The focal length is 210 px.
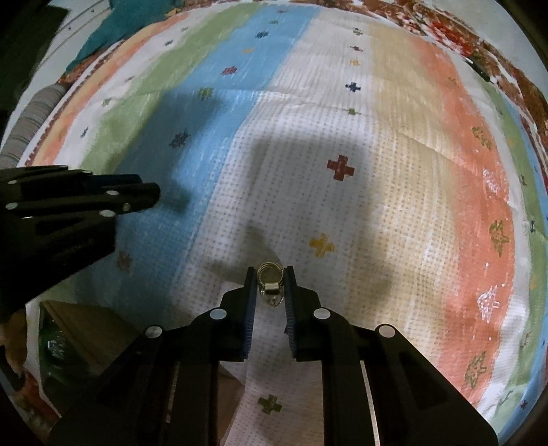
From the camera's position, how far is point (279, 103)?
0.545 feet

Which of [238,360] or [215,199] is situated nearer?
[238,360]

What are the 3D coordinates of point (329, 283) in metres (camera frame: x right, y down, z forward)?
(0.035, 0.037, 0.124)

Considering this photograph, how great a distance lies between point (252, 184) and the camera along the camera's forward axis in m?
0.145

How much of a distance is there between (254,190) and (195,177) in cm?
5.0

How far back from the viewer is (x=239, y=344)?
67 millimetres

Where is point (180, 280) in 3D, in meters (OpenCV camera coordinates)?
(-0.064, 0.039, 0.132)

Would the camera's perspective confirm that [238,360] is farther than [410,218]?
No

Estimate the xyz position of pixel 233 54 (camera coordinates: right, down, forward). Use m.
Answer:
(-0.053, -0.224, 0.209)

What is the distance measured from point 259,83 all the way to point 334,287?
0.651ft

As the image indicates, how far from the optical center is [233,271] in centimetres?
13.1

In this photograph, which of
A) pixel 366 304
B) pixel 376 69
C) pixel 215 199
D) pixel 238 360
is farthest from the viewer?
pixel 376 69

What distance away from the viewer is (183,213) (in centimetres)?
14.6

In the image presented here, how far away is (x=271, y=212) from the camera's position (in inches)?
5.48

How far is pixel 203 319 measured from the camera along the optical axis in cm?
7.4

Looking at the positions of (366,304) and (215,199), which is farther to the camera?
(215,199)

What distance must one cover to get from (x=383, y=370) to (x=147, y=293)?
0.154m

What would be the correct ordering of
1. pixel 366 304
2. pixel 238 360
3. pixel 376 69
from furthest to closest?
pixel 376 69, pixel 366 304, pixel 238 360

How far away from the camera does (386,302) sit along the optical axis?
118mm

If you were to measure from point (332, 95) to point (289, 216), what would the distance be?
129 mm

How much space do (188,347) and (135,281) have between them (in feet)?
0.353

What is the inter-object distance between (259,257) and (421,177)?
0.468ft

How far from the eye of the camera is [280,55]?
0.653 ft
